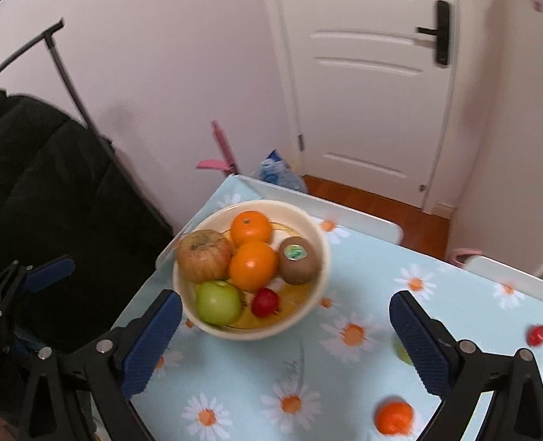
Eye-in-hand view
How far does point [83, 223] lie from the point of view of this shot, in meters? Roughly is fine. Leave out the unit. 0.40
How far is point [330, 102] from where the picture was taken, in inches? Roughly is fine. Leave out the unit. 43
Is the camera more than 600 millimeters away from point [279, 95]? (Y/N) Y
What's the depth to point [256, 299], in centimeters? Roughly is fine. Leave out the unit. 27
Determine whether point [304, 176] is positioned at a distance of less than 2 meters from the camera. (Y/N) Y
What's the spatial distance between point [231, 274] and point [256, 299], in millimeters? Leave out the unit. 39
